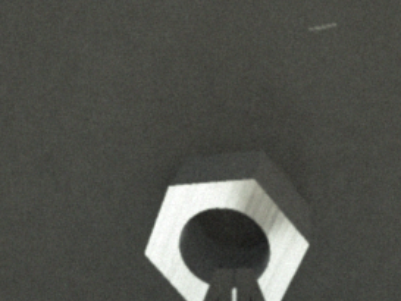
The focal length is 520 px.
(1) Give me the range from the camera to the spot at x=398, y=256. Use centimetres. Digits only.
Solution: 15.1
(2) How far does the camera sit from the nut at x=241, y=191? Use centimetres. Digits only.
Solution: 13.2
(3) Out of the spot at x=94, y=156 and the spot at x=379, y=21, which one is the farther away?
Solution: spot at x=94, y=156
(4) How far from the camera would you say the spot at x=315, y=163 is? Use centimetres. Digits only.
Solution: 14.6
